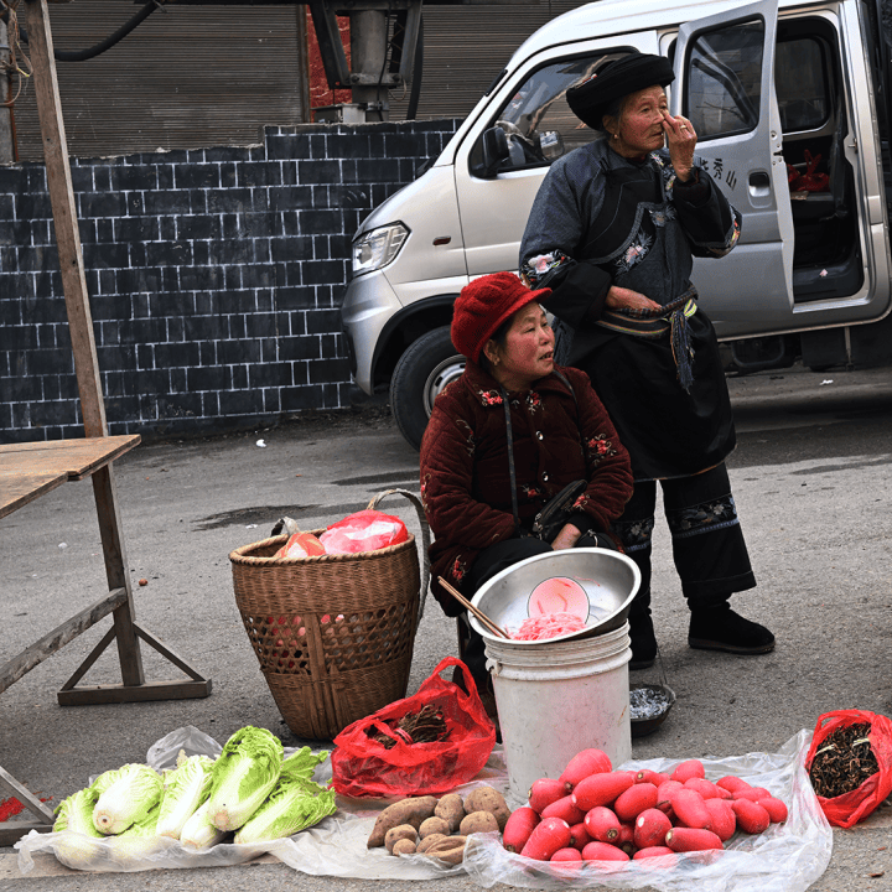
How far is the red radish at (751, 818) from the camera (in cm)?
310.7
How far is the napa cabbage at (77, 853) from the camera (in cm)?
328.7
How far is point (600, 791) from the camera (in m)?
3.08
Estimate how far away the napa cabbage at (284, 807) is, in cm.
338.1
